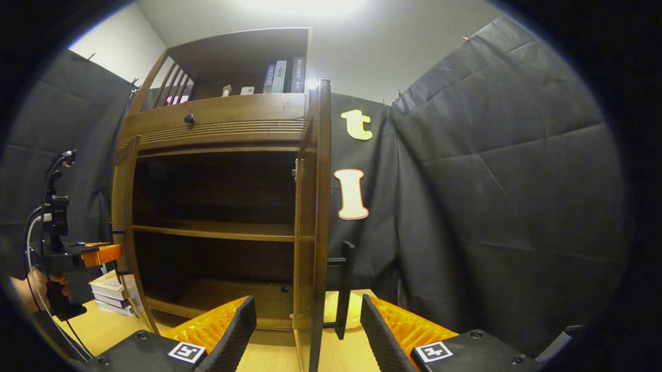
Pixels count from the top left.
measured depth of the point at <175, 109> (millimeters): 428
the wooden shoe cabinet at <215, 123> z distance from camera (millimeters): 438
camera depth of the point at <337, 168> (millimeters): 1211
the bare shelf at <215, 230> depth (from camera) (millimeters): 428
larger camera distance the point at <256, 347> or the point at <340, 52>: point at <340, 52>
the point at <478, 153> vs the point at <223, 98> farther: point at <478, 153>
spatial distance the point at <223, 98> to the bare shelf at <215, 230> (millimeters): 379
